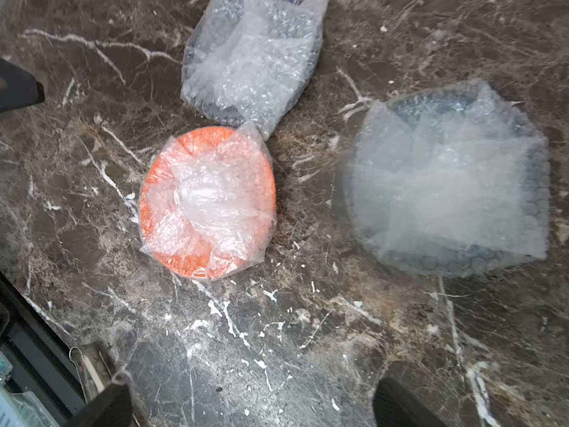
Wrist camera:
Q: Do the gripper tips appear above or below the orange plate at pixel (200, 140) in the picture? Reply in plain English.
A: The gripper tips appear below the orange plate at pixel (200, 140) in the picture.
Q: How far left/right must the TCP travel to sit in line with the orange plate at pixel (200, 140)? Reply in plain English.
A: 57 mm left, approximately.
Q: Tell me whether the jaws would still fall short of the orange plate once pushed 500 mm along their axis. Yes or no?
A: No
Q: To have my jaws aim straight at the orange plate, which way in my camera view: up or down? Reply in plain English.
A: Move the hand up.
